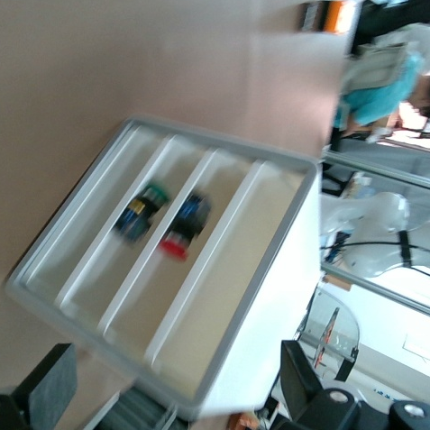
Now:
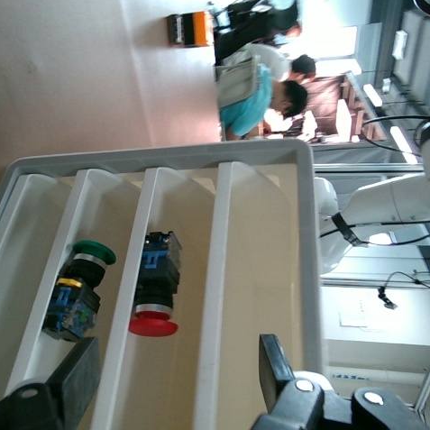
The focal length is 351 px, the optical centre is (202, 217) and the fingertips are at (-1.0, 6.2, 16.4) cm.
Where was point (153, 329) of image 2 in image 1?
[172, 255]
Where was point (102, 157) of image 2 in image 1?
[187, 128]
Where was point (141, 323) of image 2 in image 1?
[166, 248]
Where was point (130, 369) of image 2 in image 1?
[151, 272]
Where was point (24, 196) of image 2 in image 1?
[131, 140]
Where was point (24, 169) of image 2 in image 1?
[137, 121]
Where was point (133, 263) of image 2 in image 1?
[174, 209]
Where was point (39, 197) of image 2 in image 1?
[140, 144]
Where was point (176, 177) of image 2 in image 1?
[226, 160]
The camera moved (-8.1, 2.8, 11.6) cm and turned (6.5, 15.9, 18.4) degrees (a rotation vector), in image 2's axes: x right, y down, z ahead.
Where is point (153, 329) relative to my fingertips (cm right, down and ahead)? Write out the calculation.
Same point in image 1: (172, 255)
Lens distortion: small
Corrected for the turn = (172, 255) rotated by (-6.5, -15.9, -18.4) degrees = (91, 324)
Parallax in x = 91 - 153 = -62 px
Pixels from centre = 91 - 202 = -111 px
Depth = (focal length * move right - pixels from centre * move ahead) / parallax = (351 * (-8.1) - (-111) * 11.6) / (-62) = (-2843.1 - (-1287.6)) / (-62) = -1555.5 / (-62) = 25.1 cm
Right of the camera = (x - centre x) * depth / focal length = (153 - 202) * 25.1 / 351 = -3.5 cm
Down from the camera = (y - centre y) * depth / focal length = (329 - 217) * 25.1 / 351 = 8.0 cm
Offset = (right, down, depth) - fingertips = (-3.5, 8.0, 25.1) - (-1.0, 6.2, 16.4) = (-2.5, 1.8, 8.7) cm
Between the fingers? no
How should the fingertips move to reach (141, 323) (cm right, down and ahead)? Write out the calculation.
Same point in image 1: (166, 248)
Lens distortion: small
Corrected for the turn = (166, 248) rotated by (-6.5, -15.9, -18.4) degrees = (82, 319)
Parallax in x = 82 - 141 = -59 px
Pixels from centre = 82 - 202 = -120 px
Depth = (focal length * move right - pixels from centre * move ahead) / parallax = (351 * (-8.1) - (-120) * 11.6) / (-59) = (-2843.1 - (-1392)) / (-59) = -1451.1 / (-59) = 24.6 cm
Right of the camera = (x - centre x) * depth / focal length = (141 - 202) * 24.6 / 351 = -4.3 cm
Down from the camera = (y - centre y) * depth / focal length = (323 - 217) * 24.6 / 351 = 7.4 cm
Offset = (right, down, depth) - fingertips = (-4.3, 7.4, 24.6) - (-1.0, 6.2, 16.4) = (-3.3, 1.2, 8.2) cm
Between the fingers? no
